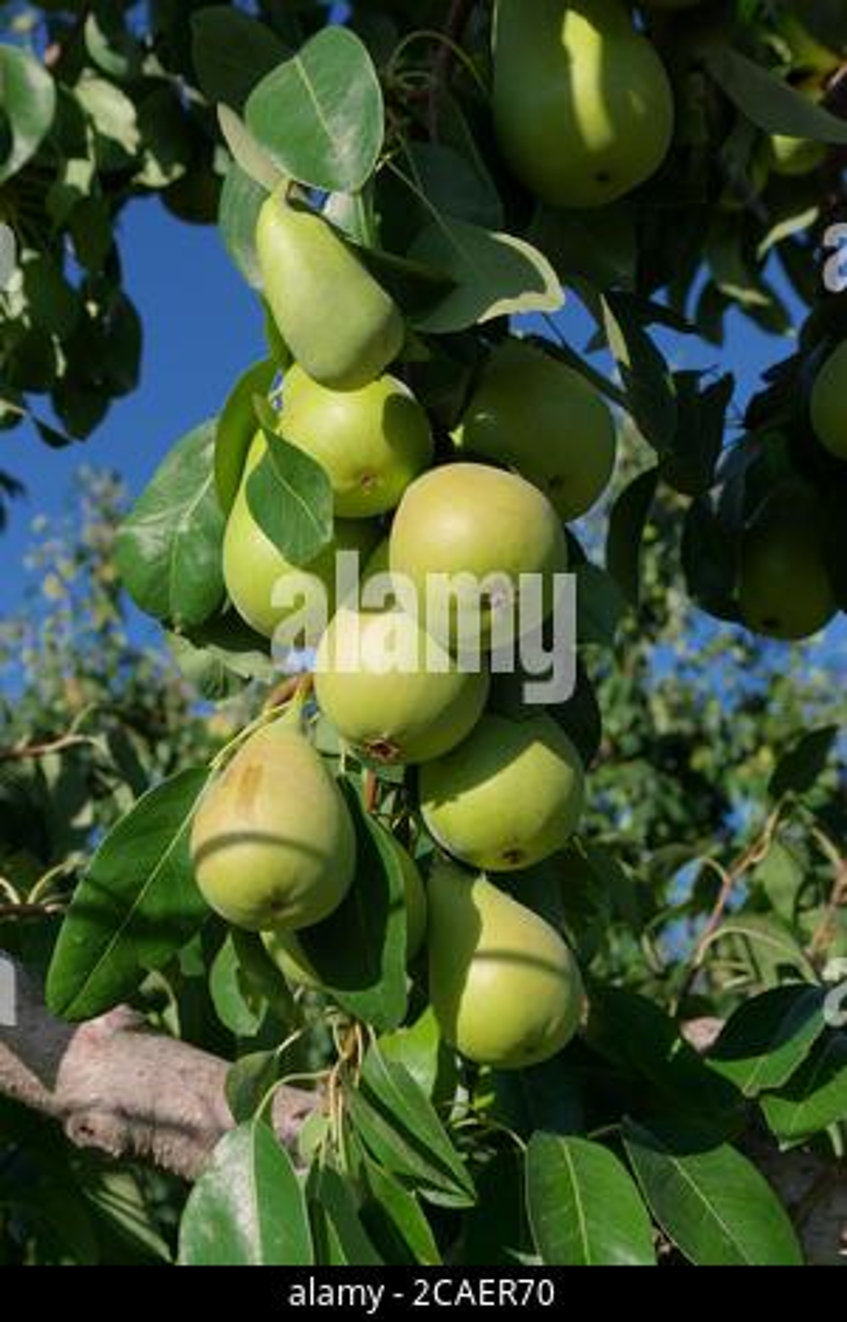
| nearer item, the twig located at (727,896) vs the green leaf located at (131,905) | The green leaf. |
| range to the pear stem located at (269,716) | 104.5 cm. |
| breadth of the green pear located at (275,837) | 5.9 cm. |
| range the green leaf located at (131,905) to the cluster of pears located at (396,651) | 16.1 cm. |
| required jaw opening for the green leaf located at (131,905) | 4.9 cm. |
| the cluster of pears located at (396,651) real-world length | 31.6 cm. |
